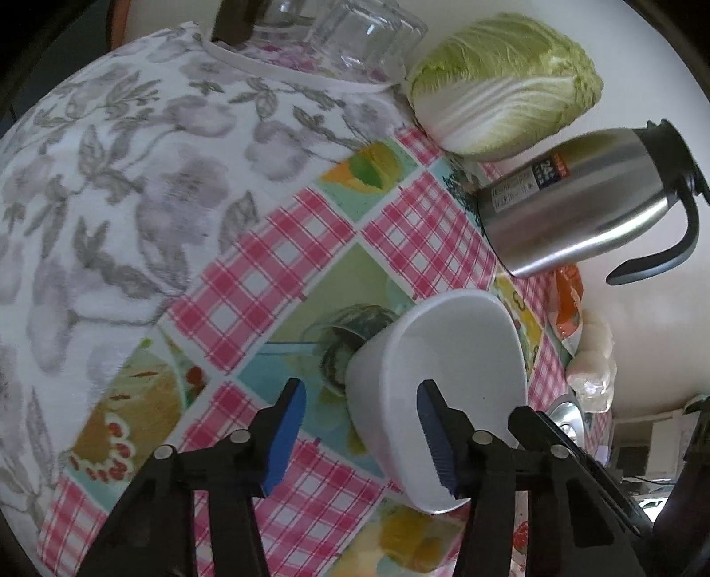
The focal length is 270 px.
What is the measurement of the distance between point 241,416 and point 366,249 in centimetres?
13.1

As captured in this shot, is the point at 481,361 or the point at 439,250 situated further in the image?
the point at 439,250

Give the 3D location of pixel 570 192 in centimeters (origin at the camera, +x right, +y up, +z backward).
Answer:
(19.5, 11.0, -17.6)

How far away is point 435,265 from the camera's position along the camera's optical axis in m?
0.21

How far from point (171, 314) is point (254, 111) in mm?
166

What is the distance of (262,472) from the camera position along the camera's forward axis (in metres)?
0.06

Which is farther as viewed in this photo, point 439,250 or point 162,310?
point 439,250

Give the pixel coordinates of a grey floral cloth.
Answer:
(110,178)

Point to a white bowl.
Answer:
(447, 377)

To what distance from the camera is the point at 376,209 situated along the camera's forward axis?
0.19m

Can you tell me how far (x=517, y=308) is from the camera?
269 mm

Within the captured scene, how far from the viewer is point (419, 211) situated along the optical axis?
21.4cm

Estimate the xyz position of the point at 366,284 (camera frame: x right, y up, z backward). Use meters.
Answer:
(0.005, 0.018, -0.178)

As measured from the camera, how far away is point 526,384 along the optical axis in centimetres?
14.7

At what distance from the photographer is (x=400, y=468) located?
0.09m

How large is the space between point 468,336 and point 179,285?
171mm

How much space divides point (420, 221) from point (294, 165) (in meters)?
0.11

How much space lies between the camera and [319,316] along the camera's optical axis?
0.520 ft

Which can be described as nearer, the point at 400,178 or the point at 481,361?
the point at 481,361
